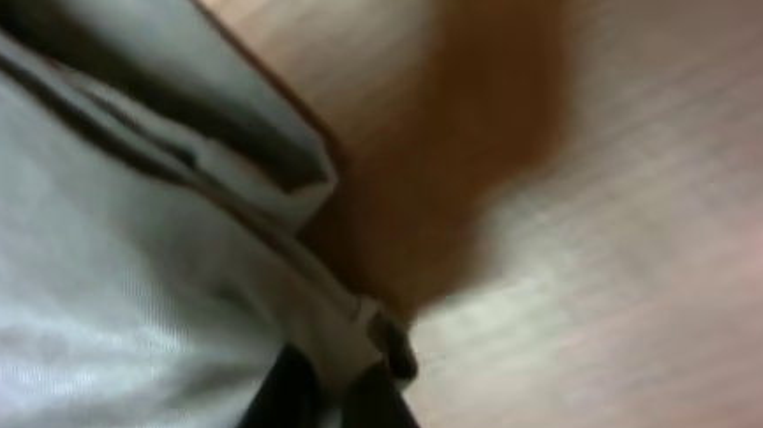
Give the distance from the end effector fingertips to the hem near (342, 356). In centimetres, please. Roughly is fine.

Roughly 1 cm

